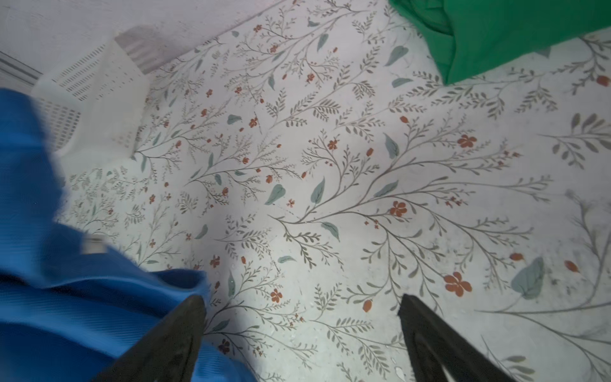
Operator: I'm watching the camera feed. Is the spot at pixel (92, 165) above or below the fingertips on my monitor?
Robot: The spot at pixel (92, 165) appears above the fingertips in the picture.
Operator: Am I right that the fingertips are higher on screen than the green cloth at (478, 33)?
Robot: No.
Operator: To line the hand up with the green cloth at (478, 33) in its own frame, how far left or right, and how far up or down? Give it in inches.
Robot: The gripper should go 6.9 in right and 4.7 in up.
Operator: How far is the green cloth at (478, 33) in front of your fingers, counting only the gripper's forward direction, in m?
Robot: 0.186 m.
